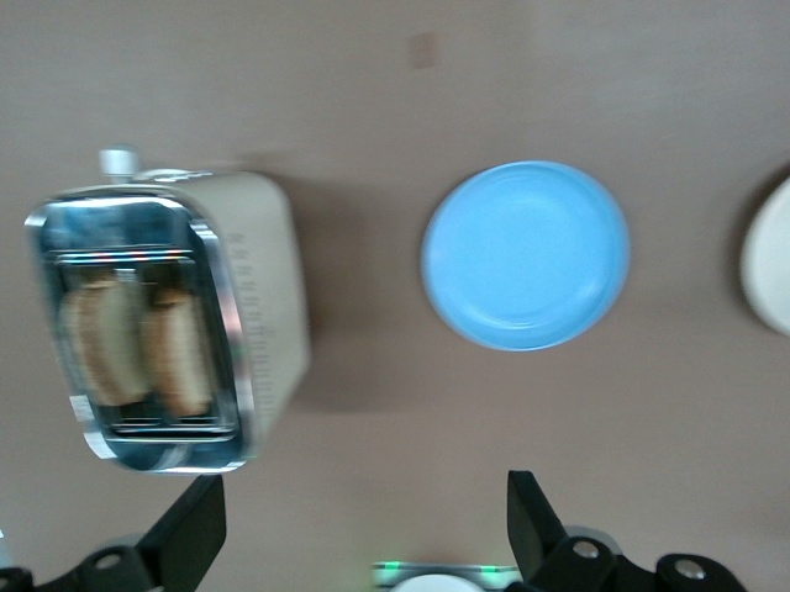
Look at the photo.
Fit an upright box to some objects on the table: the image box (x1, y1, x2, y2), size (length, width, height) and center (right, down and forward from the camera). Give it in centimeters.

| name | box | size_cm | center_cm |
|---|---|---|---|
| white chrome toaster | [26, 170, 309, 474] | [25.1, 16.0, 22.4] | [-18.5, 1.4, 44.2] |
| blue plate | [422, 162, 628, 350] | [20.3, 19.6, 1.9] | [13.4, -3.8, 50.0] |

